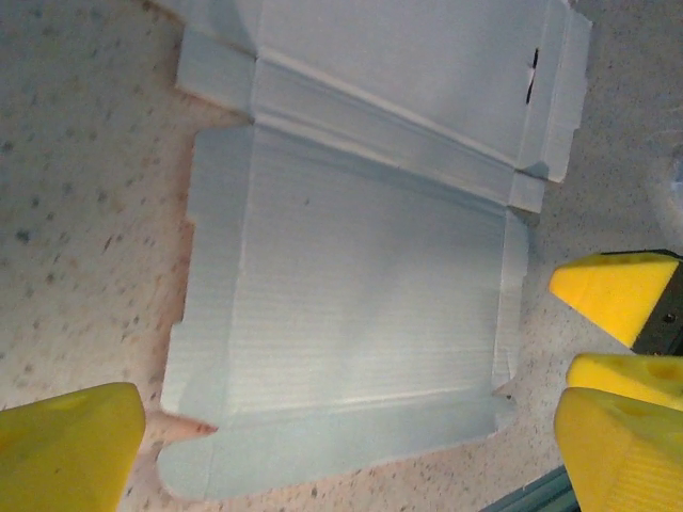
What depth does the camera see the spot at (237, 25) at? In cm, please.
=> 17.0 centimetres
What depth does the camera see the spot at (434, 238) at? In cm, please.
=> 24.8 centimetres
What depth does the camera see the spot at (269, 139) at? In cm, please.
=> 18.2 centimetres
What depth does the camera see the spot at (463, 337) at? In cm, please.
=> 27.2 centimetres
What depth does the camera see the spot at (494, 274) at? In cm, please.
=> 28.6 centimetres
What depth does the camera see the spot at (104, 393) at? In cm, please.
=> 8.3 centimetres
